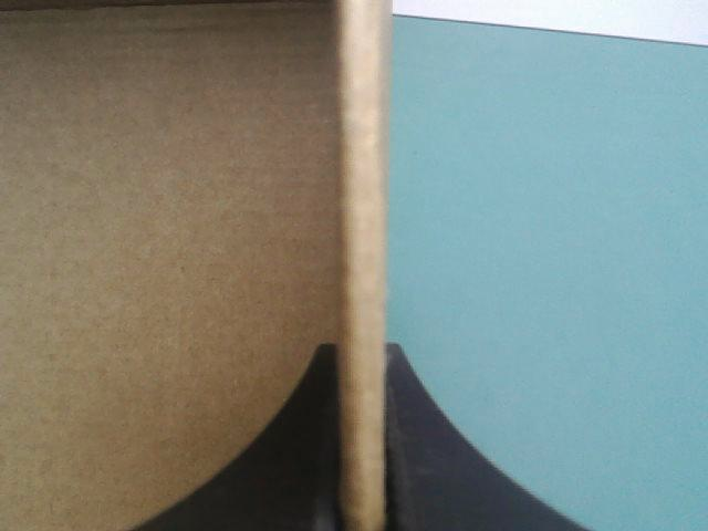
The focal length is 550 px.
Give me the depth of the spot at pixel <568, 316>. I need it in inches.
around 16.2 in
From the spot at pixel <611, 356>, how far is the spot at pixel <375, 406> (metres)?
around 0.381 m
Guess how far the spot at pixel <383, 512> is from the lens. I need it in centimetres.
around 7.8 cm
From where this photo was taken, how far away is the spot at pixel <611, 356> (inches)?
around 15.8 in
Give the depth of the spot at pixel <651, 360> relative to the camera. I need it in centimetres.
around 39.9 cm
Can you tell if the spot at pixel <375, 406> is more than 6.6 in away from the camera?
no
